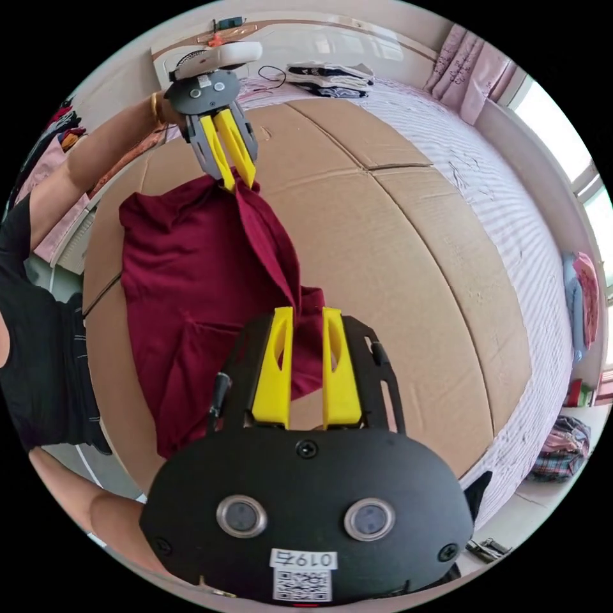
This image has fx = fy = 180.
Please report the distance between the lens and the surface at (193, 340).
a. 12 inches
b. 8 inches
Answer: a. 12 inches
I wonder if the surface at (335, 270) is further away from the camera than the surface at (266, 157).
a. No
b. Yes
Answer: a. No
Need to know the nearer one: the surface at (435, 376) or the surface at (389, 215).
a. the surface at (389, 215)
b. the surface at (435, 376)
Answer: b. the surface at (435, 376)
